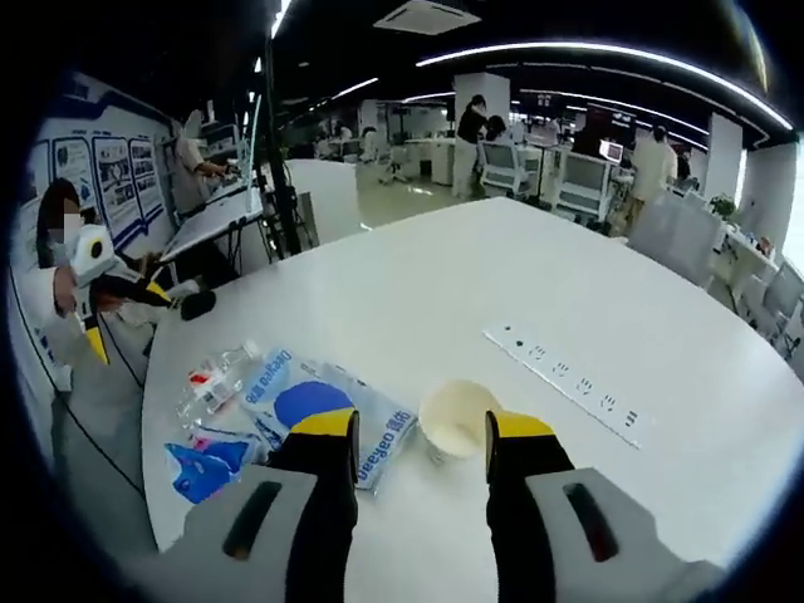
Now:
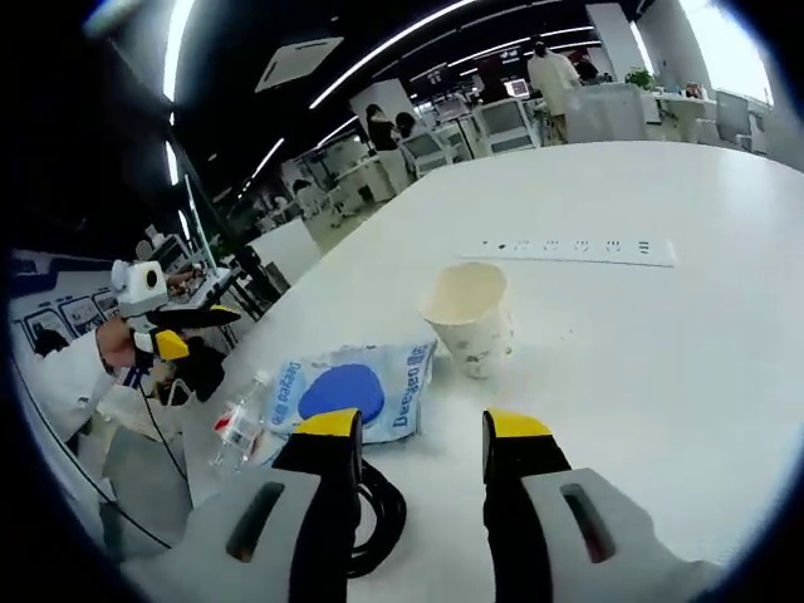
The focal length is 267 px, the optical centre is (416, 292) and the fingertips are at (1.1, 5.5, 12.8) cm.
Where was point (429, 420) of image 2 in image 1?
[384, 487]
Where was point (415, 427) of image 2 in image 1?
[370, 486]
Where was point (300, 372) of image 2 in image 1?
[288, 365]
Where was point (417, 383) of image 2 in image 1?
[387, 450]
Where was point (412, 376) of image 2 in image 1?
[386, 440]
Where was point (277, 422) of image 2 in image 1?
[250, 400]
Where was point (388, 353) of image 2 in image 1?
[375, 400]
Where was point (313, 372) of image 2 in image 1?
[300, 374]
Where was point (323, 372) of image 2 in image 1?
[309, 380]
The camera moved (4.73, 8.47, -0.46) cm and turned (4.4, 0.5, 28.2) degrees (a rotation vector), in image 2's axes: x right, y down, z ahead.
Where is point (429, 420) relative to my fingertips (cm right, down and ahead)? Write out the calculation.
Match in image 1: (384, 487)
Lens distortion: too large to triangulate
Depth ~ 20.7 cm
Right of the camera ~ 1.1 cm
Down from the camera ~ 10.8 cm
From the fingertips = (right, down, depth) - fingertips = (1.1, 10.8, 20.7) - (1.1, 5.5, 12.8) = (0.0, 5.3, 7.9) cm
Between the fingers? no
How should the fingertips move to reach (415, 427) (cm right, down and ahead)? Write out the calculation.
Match in image 1: (370, 486)
Lens distortion: too large to triangulate
Depth ~ 17.5 cm
Right of the camera ~ -0.1 cm
Down from the camera ~ 9.8 cm
From the fingertips = (right, down, depth) - fingertips = (-0.1, 9.8, 17.5) - (1.1, 5.5, 12.8) = (-1.2, 4.3, 4.7) cm
Between the fingers? no
